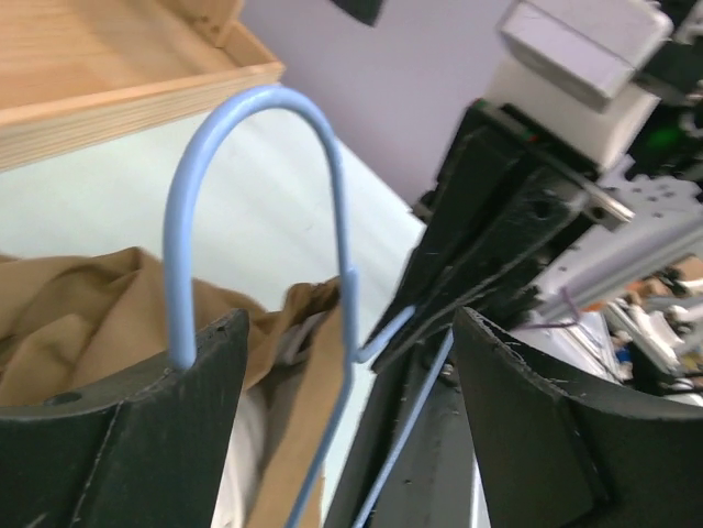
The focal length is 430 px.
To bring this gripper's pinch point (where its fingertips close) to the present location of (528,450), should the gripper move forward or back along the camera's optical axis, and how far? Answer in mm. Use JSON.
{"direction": "back", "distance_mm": 63}

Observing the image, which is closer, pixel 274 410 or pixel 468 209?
pixel 468 209

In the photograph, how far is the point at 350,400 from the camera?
443mm

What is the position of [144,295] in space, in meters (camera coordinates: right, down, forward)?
(-0.134, 0.018, 0.272)

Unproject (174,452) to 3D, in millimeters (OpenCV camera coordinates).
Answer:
(-37, 38, 88)

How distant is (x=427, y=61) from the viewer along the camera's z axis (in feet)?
2.41

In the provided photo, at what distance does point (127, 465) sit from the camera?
0.230ft

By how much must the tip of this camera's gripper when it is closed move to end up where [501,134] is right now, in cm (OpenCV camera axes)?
(6.2, -7.3, 2.8)

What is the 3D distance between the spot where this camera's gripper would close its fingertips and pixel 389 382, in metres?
0.37

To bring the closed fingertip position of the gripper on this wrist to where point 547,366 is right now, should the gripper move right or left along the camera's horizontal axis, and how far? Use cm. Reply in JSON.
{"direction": "right", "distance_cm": 4.4}

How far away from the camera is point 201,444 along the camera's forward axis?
0.10 meters

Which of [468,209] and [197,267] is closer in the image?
[468,209]

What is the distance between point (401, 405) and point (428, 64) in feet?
1.86

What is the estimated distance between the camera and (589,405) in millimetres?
68

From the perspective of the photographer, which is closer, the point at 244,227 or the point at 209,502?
the point at 209,502

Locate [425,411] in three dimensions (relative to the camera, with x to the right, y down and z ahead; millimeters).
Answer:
(82, 169, 500)

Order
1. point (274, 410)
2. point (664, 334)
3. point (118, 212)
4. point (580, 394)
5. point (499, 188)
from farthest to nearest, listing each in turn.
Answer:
point (664, 334), point (118, 212), point (274, 410), point (499, 188), point (580, 394)

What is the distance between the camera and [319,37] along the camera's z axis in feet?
2.49

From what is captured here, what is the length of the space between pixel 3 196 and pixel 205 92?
0.873ft

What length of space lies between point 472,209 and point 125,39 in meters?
0.55

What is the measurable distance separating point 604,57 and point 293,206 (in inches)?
18.40

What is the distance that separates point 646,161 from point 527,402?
0.24m

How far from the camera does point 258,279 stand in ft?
1.49

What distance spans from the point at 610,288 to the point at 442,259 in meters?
0.73

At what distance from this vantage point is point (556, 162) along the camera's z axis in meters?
0.17

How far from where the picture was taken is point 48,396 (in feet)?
0.66

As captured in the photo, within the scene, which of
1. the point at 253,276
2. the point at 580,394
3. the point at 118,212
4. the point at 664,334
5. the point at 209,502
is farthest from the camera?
the point at 664,334
